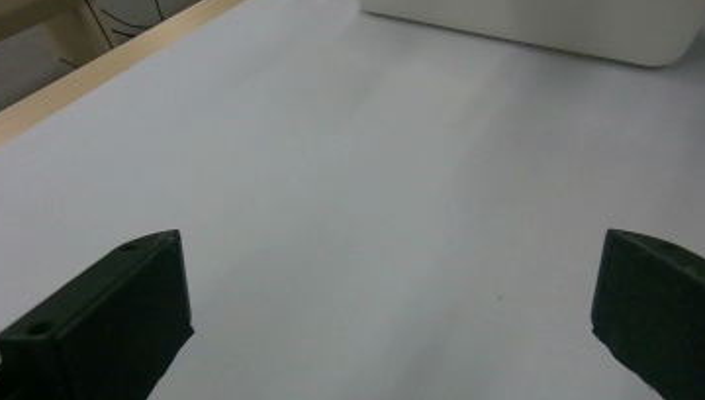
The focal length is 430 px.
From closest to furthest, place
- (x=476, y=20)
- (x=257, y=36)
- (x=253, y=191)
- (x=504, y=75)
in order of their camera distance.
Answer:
(x=253, y=191), (x=504, y=75), (x=476, y=20), (x=257, y=36)

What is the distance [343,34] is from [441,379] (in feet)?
1.02

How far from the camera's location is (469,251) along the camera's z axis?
0.706ft

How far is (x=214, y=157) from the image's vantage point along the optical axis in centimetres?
28.4

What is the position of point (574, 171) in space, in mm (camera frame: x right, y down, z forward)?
(130, -16, 247)

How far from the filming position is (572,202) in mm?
231

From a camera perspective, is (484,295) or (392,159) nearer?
(484,295)

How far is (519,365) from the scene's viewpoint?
17.4 cm

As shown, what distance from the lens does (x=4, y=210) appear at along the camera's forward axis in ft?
0.86

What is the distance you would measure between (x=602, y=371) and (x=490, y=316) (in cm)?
4.8

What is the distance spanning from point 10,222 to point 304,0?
32.9cm

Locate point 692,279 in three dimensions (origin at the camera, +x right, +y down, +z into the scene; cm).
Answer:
(5.5, 1.3, 6.8)

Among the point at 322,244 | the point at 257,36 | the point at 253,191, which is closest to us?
the point at 322,244

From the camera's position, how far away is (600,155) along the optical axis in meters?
0.25

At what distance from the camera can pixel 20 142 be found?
31.1 centimetres

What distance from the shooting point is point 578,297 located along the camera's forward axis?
19.3cm

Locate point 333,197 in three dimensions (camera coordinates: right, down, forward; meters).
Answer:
(-0.011, -0.002, 0.250)

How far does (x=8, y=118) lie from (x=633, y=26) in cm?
49.4

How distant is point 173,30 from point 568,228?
1.450 feet

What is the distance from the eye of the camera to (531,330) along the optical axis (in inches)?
7.24

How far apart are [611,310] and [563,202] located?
0.527 feet

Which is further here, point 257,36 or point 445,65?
point 257,36

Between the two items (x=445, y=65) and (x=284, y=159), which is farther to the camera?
(x=445, y=65)
